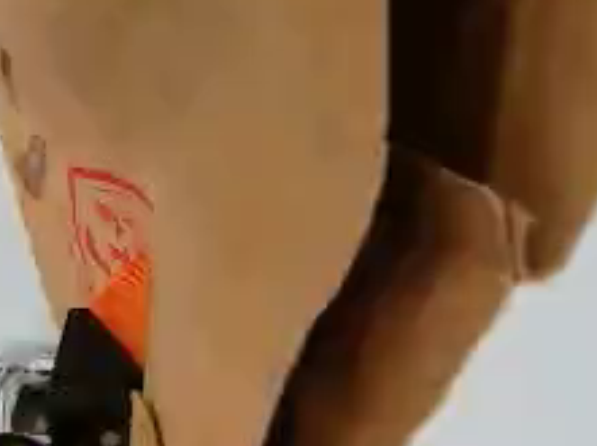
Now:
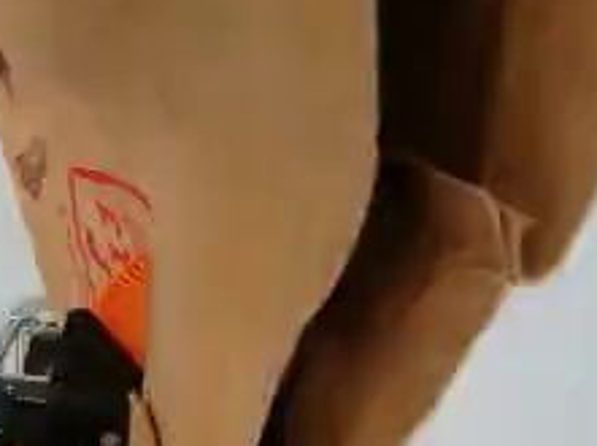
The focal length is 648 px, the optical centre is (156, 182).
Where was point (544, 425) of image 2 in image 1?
out of view
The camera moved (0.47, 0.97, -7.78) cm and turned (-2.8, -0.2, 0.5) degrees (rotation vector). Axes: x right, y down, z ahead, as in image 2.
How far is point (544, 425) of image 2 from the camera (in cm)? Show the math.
In image 1: out of view, so can't triangulate
Depth ~ 130.9 cm
